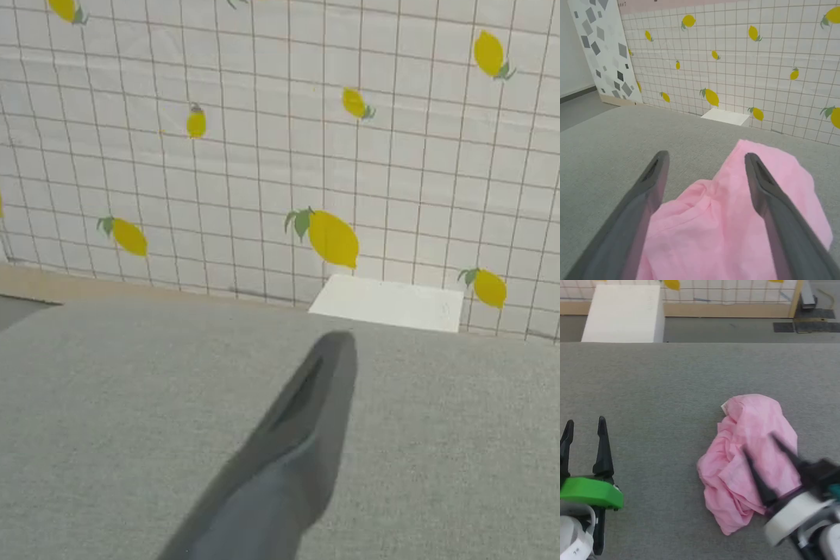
Query: Determine whether the spot at (444, 40) is positioned farther from the camera than the spot at (369, 287). Answer in JSON.
Result: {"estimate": false}
Query: Check if the spot at (263, 347) is closer to camera than the spot at (342, 210). Answer in JSON.
Result: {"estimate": true}
Query: In this image, which is closer: the spot at (276, 192) or the spot at (365, 50)? Answer in JSON.
Result: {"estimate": "spot at (365, 50)"}
Query: Which has the lower depth value, the lemon-patterned tile wall at (401, 140) or the spot at (16, 316)? Answer in JSON.
Result: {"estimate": "lemon-patterned tile wall at (401, 140)"}
